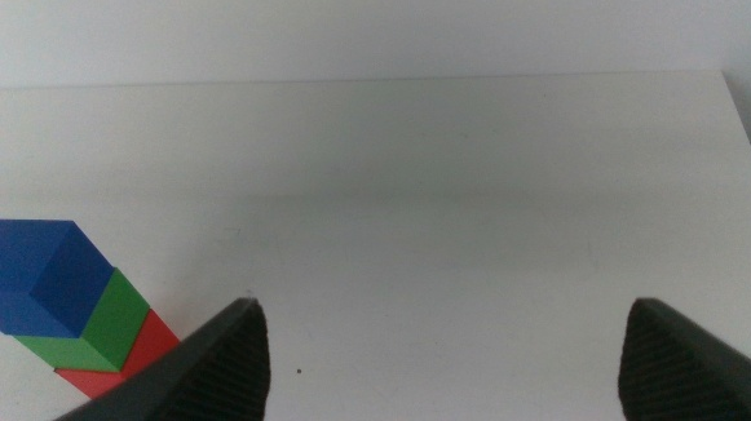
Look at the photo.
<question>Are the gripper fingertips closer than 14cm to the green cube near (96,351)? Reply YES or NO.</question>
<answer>NO</answer>
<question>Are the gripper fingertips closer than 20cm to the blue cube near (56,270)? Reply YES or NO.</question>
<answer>NO</answer>
